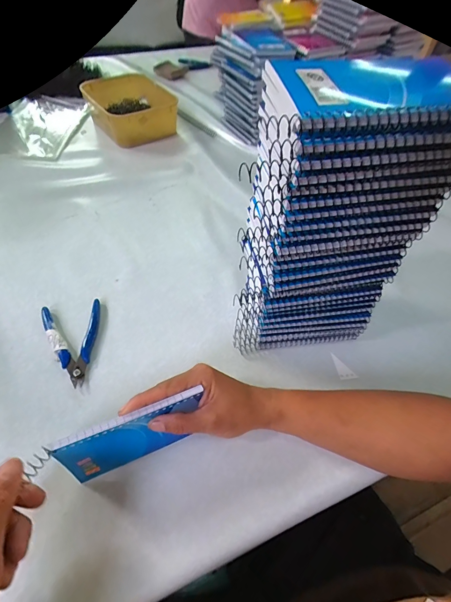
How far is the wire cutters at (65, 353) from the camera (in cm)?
38.8
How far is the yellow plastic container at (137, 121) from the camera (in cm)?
71.3
